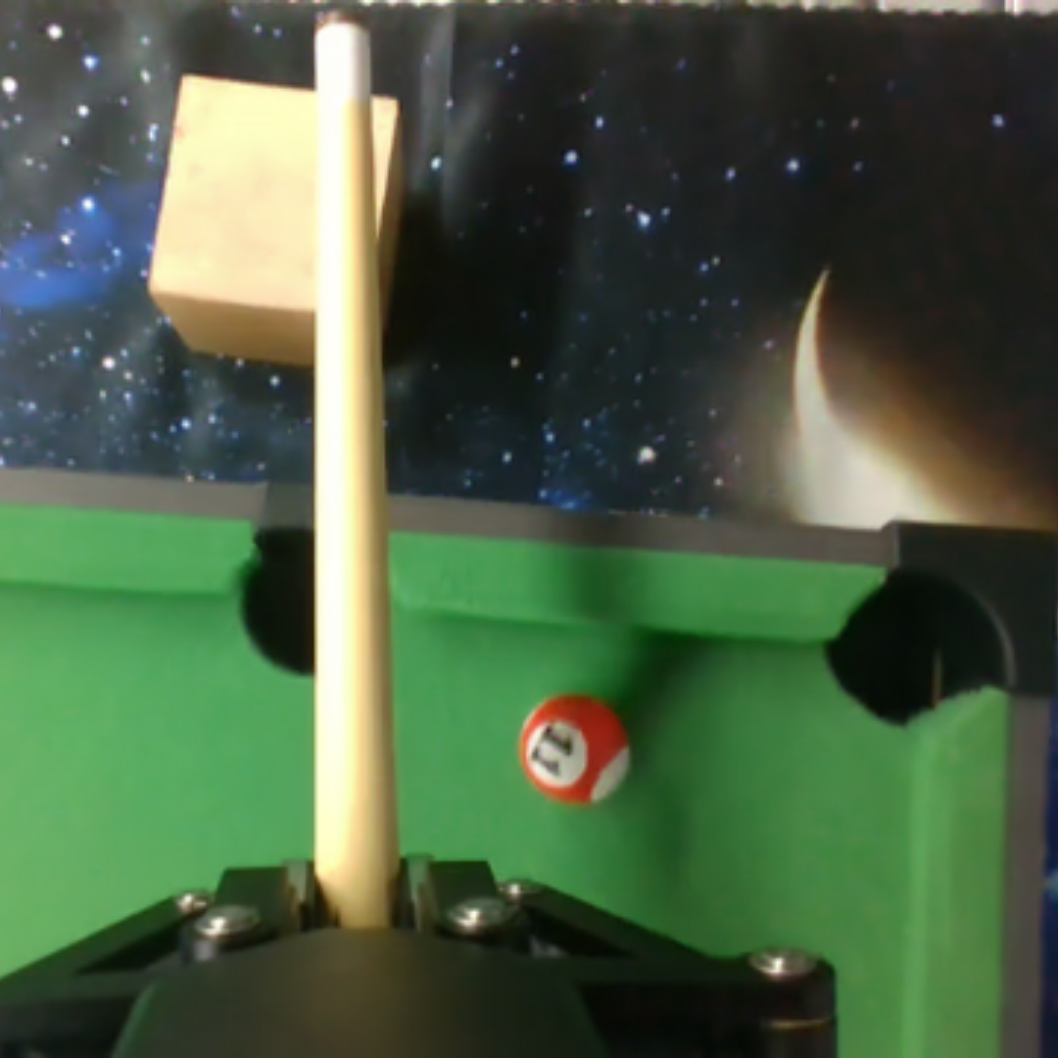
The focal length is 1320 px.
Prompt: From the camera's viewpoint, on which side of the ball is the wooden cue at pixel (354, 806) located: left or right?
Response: left

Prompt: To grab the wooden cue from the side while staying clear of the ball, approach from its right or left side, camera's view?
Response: left

